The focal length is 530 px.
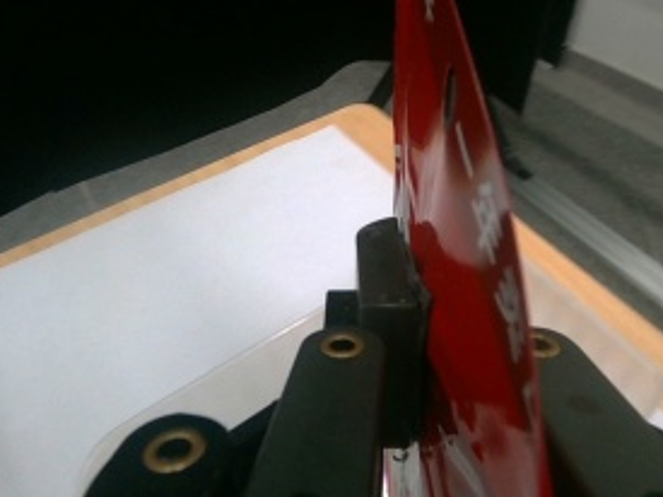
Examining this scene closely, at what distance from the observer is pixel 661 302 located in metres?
1.117

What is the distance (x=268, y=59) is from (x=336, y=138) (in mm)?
887

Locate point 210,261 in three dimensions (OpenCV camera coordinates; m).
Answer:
(-0.094, 0.010, 0.417)

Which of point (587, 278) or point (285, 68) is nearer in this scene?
point (587, 278)

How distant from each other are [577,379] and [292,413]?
36mm

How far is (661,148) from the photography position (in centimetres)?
143.6

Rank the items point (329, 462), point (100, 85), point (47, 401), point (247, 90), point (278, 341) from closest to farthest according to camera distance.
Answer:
1. point (329, 462)
2. point (278, 341)
3. point (47, 401)
4. point (100, 85)
5. point (247, 90)

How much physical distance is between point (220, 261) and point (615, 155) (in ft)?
4.539

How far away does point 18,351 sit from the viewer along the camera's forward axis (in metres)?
0.377

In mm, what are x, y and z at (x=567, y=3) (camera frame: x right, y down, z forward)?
(757, -785, 1606)

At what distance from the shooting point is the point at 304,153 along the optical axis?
0.498 m

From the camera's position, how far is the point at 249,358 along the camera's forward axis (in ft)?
0.825

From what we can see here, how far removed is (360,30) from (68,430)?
51.47 inches

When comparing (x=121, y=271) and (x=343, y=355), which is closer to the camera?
(x=343, y=355)

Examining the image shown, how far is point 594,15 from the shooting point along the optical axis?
1566mm

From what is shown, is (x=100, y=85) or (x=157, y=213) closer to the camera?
(x=157, y=213)

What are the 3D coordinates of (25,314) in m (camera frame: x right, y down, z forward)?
(-0.223, 0.048, 0.397)

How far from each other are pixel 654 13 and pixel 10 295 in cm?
168.6

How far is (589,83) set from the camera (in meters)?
1.665

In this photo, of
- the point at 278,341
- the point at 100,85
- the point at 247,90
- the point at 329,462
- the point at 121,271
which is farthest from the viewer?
the point at 247,90

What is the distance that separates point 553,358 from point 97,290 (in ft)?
1.297

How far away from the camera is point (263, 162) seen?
492 millimetres

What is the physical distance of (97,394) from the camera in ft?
1.145
